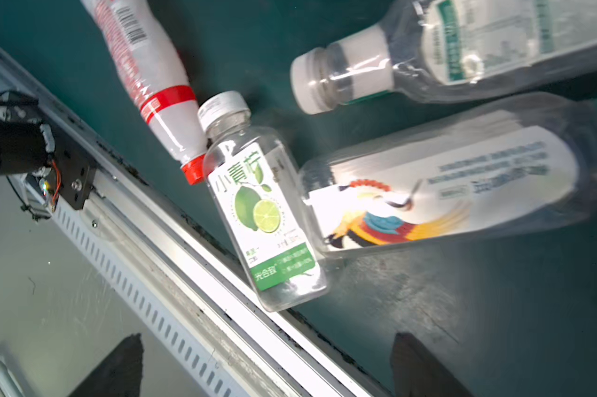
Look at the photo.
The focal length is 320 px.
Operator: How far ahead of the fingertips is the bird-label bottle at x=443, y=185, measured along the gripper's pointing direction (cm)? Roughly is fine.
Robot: 7 centimetres
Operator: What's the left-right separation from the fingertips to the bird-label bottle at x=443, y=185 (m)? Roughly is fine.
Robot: 0.09 metres to the right
